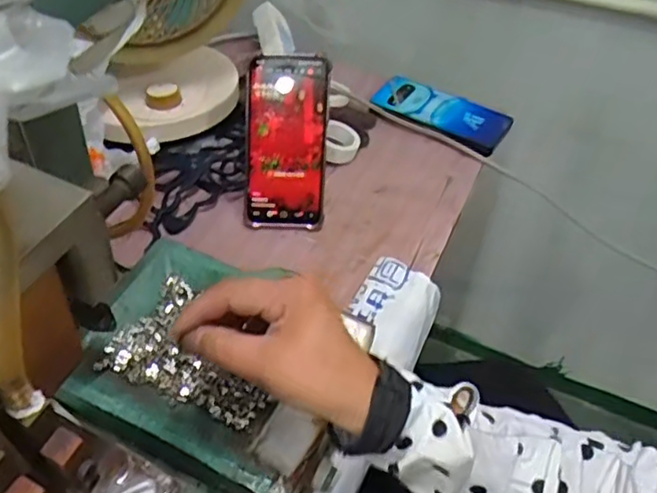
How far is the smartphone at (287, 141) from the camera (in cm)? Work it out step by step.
Opposite edges: (290, 55), (280, 228)
Real size across the line of sight ≈ 16.7 cm
Apparent size = √((290 - 280)² + (228 - 55)²) = 173 px
Focal length ≈ 630 px
Depth = focal length · real size / apparent size = 630 · 16.7 / 173 = 60.8 cm
